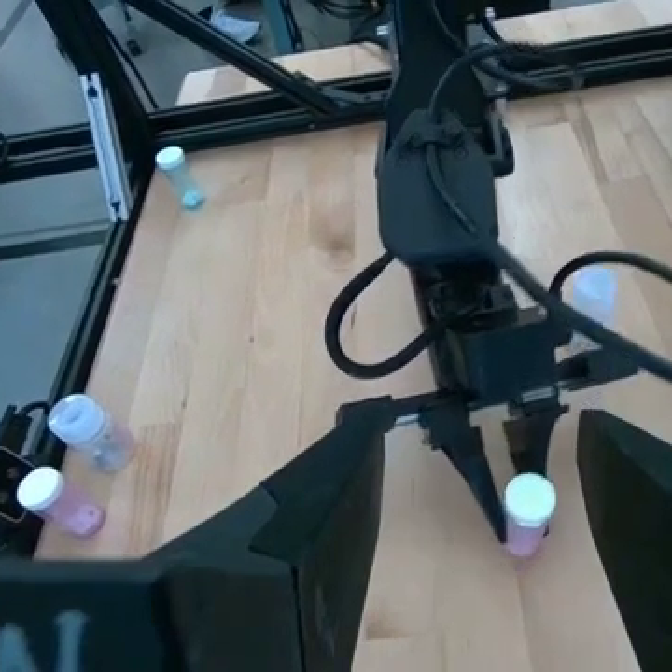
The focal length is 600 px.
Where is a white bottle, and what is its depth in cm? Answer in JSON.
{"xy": [81, 422], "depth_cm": 41.5}
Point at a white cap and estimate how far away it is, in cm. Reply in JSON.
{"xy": [529, 501], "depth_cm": 31.6}
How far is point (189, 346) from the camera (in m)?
0.521
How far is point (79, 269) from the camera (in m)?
1.928
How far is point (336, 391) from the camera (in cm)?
47.1
